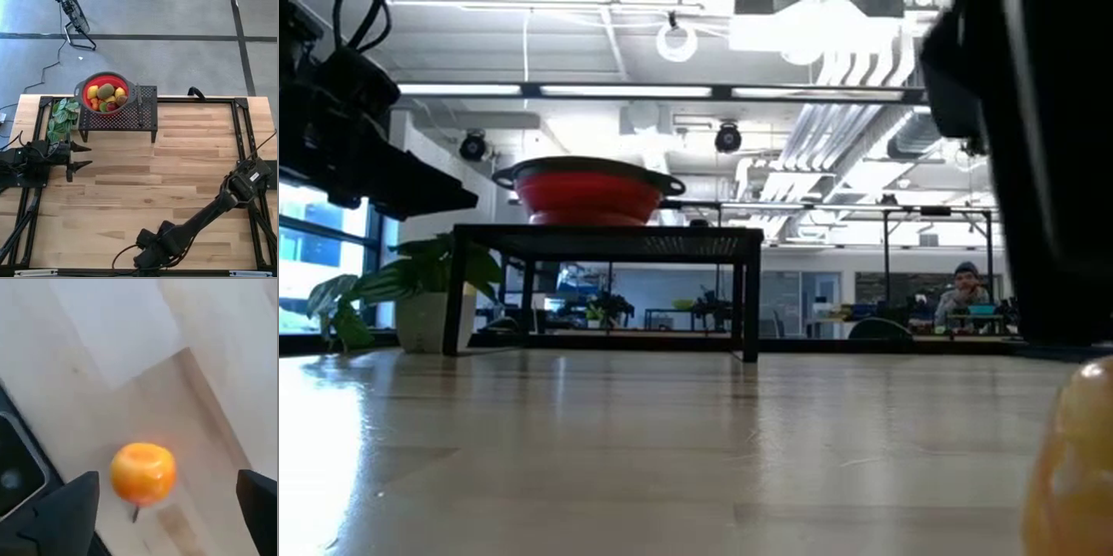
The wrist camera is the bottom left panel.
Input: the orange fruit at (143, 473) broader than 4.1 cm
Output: Nope.
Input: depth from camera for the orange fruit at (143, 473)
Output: ~11.8 cm.
